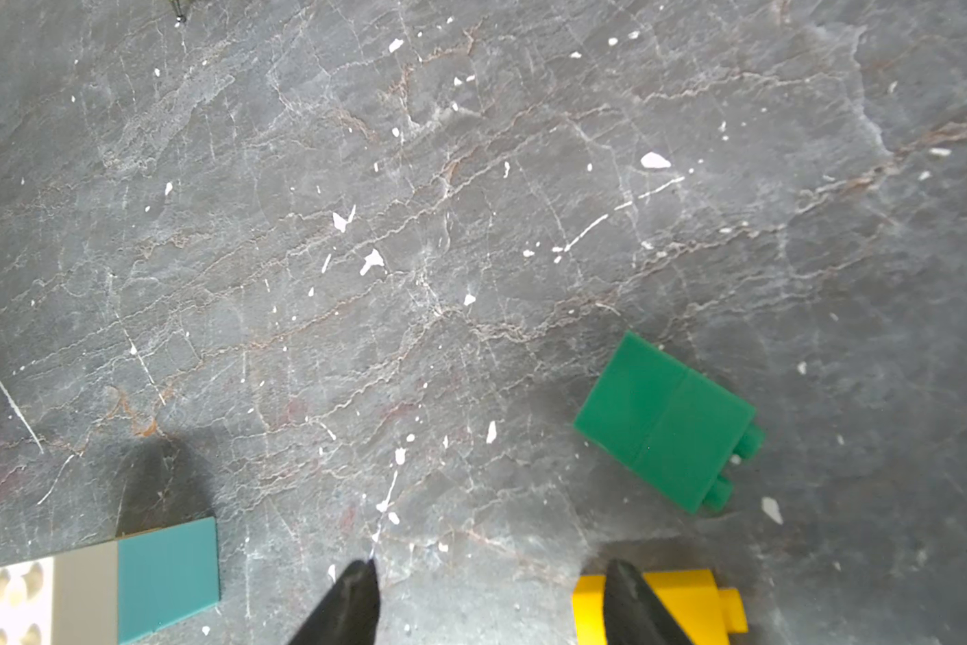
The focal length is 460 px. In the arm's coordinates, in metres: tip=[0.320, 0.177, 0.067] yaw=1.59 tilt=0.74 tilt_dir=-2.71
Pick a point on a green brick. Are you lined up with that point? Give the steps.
Green brick: at (665, 427)
Going straight down, the gripper lands at: (557, 524)
Error right in the picture ≈ 0.035 m
Error up in the picture ≈ 0.029 m
Picture right, in the arm's axes = (cos(yaw), sin(yaw)) = (cos(1.59), sin(1.59)) = (-0.019, 1.000)
Picture up, in the arm's axes = (-sin(yaw), cos(yaw)) = (-1.000, -0.019)
Move = error right * picture right + error up * picture up = 0.035 * (-0.019, 1.000) + 0.029 * (-1.000, -0.019) = (-0.030, 0.034) m
New position = tip + move = (0.320, 0.177) + (-0.030, 0.034) = (0.290, 0.211) m
Length of the move = sqrt((-0.030)^2 + 0.034^2) = 0.045 m
Lined up (within 0.02 m)? 0.045 >= 0.02, so no
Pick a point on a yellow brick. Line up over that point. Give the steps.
Yellow brick: at (709, 618)
Going straight down, the gripper lands at: (557, 524)
Error right in the picture ≈ 0.042 m
Error up in the picture ≈ -0.015 m
Picture right, in the arm's axes = (cos(yaw), sin(yaw)) = (cos(1.59), sin(1.59)) = (-0.019, 1.000)
Picture up, in the arm's axes = (-sin(yaw), cos(yaw)) = (-1.000, -0.019)
Move = error right * picture right + error up * picture up = 0.042 * (-0.019, 1.000) + (-0.015) * (-1.000, -0.019) = (0.014, 0.042) m
New position = tip + move = (0.320, 0.177) + (0.014, 0.042) = (0.334, 0.219) m
Length of the move = sqrt(0.014^2 + 0.042^2) = 0.044 m
Lined up already (within 0.02 m)? 0.044 >= 0.02, so no
